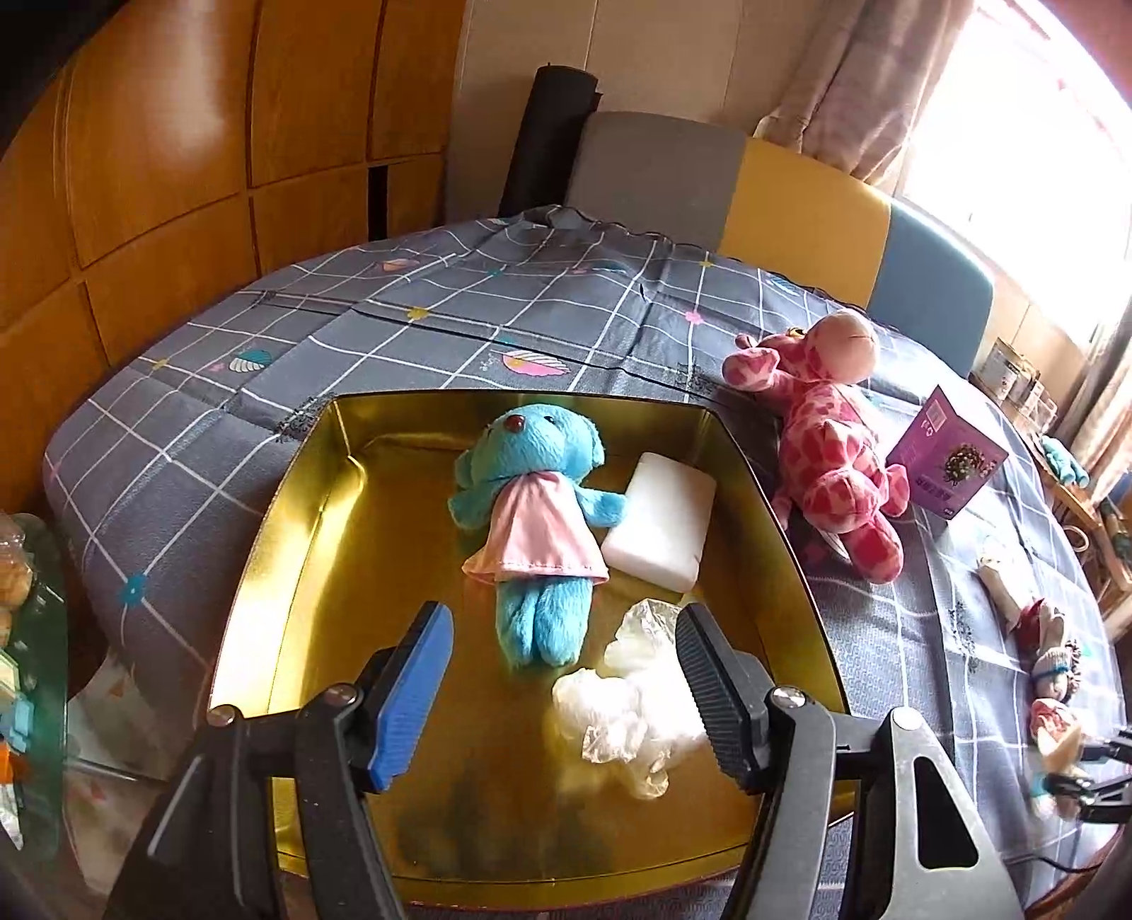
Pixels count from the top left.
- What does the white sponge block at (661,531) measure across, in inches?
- 2.1 inches
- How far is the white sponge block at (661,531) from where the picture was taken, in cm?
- 25.3 centimeters
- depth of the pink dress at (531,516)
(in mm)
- 223 millimeters
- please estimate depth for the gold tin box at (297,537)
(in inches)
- 8.7 inches
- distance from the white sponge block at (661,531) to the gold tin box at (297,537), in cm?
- 21.7 centimeters
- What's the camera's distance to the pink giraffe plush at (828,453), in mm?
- 257 millimeters
